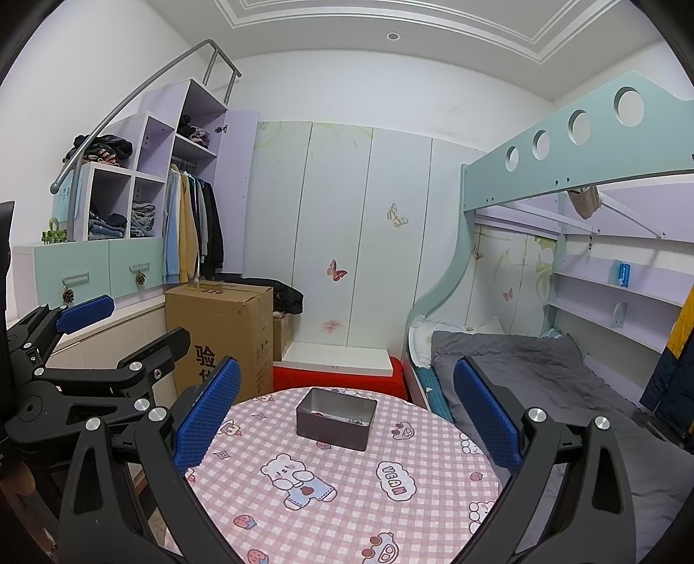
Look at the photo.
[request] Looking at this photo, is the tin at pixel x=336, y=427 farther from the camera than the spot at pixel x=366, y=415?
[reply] nope
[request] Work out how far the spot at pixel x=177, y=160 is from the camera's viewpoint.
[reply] 125.5 cm
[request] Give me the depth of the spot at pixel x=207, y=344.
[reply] 100.7 cm
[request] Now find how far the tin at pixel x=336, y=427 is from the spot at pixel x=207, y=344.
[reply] 80.4 cm
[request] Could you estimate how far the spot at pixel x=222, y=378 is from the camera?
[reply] 9.5 cm
